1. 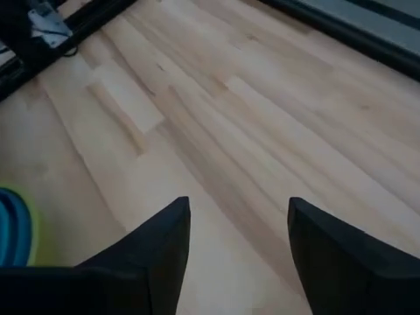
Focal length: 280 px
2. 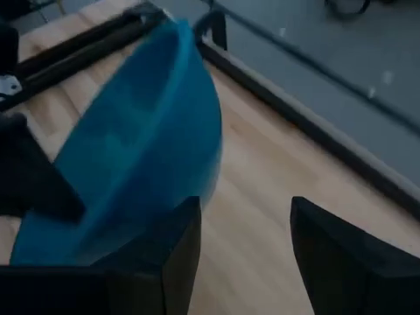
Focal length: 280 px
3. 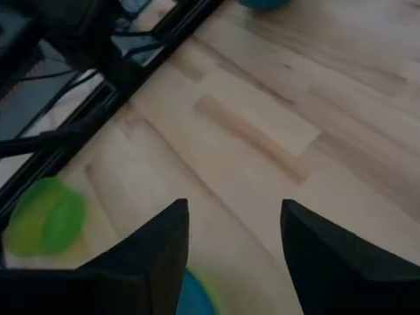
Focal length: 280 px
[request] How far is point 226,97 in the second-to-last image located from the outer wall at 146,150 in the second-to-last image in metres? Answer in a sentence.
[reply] From point 226,97 in the second-to-last image to the outer wall at 146,150 in the second-to-last image it is 0.376 m.
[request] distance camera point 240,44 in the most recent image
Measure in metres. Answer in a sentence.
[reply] Along the camera's viewing axis, point 240,44 in the most recent image is 0.430 m out.
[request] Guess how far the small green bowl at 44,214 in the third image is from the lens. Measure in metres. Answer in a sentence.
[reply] The range from the camera to the small green bowl at 44,214 in the third image is 0.458 m.
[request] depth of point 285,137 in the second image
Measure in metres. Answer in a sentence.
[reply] Point 285,137 in the second image sits 0.417 m from the camera.
